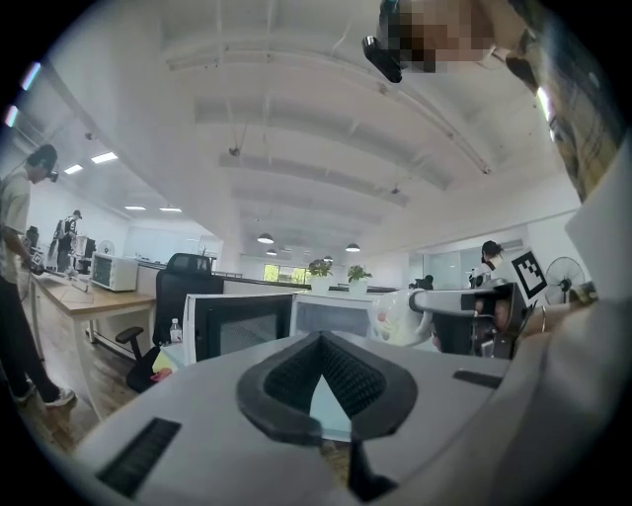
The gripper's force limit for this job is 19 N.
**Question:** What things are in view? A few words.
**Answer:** Desks, people, office chair, potted plants, fan, lamps, bottle, black gripper

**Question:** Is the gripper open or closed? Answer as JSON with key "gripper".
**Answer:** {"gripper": "closed"}

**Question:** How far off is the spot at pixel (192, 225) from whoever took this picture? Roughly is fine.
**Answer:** approximately 3.9m

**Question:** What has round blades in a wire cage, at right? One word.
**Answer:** Fan

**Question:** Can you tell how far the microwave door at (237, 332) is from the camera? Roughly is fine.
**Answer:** approximately 0.3m

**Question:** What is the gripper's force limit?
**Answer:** 19 N

